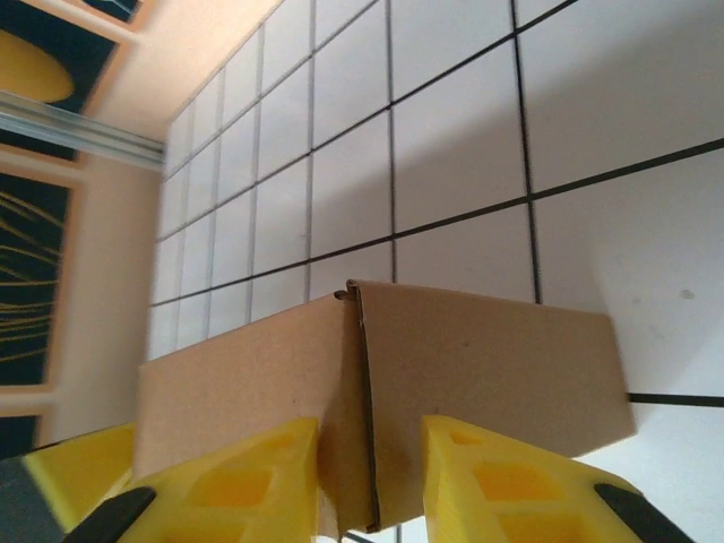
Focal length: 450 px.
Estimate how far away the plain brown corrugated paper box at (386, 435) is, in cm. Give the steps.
Physical size: about 4.9 cm
Opposite edges: (334, 296), (416, 514)
Size in the image = sqrt((416 - 334)^2 + (514 - 296)^2) = 233 px
Depth = focal length * physical size / size in the image = 450 * 4.9 / 233 = 9.5 cm
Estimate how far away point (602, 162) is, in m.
0.21
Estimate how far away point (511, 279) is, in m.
0.24
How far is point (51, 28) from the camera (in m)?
0.52
